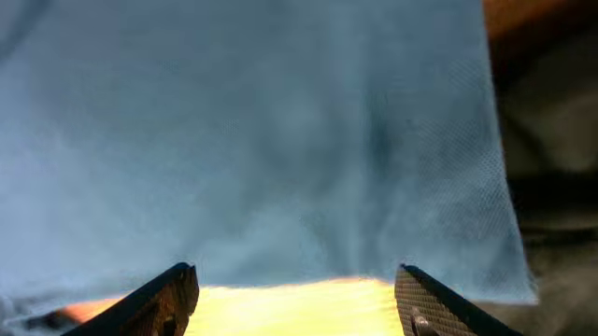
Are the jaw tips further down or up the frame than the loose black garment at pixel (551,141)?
Down.

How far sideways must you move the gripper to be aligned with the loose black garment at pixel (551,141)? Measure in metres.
Right: 0.085 metres.

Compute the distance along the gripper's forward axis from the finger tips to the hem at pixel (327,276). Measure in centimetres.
7.3 centimetres.

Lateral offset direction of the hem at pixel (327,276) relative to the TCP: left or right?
Right.

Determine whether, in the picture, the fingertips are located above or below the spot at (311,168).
Below.

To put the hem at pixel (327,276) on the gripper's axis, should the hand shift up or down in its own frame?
Down.

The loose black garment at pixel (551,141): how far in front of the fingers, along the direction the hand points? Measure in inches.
0.9 inches.

